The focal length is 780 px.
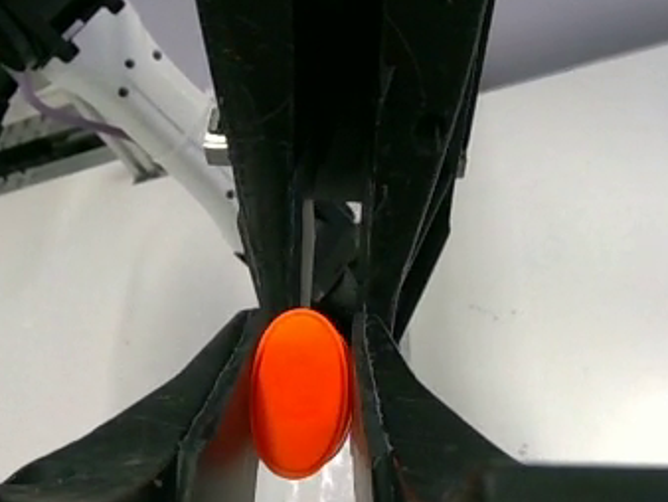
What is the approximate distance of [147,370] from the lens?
74.3 centimetres

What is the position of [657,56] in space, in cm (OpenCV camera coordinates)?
(31.3, -18.8, 74.1)

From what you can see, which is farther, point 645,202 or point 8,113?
point 8,113

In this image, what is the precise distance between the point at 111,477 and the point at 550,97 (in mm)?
747

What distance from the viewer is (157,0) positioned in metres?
0.774

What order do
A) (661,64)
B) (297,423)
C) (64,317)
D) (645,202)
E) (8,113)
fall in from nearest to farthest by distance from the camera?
(297,423), (645,202), (661,64), (64,317), (8,113)

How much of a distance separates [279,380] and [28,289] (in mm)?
847

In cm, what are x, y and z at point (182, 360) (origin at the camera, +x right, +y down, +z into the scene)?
(-14.2, 10.3, 73.4)

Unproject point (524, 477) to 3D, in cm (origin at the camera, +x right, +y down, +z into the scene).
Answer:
(0.8, 1.0, 3.4)

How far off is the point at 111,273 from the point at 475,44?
735 millimetres

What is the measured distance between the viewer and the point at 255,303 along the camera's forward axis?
0.740m

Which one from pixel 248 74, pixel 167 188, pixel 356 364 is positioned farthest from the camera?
pixel 167 188

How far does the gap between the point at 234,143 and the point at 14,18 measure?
34.3cm

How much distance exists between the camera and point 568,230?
2.166ft

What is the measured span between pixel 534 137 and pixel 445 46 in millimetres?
600

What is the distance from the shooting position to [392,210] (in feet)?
0.599

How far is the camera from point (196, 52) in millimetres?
822

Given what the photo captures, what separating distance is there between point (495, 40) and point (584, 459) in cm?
44.8

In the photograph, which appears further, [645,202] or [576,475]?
[645,202]

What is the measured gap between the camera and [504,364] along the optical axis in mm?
609

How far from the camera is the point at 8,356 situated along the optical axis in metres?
0.825

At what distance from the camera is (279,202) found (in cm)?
18.5

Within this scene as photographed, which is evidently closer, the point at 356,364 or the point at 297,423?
the point at 297,423
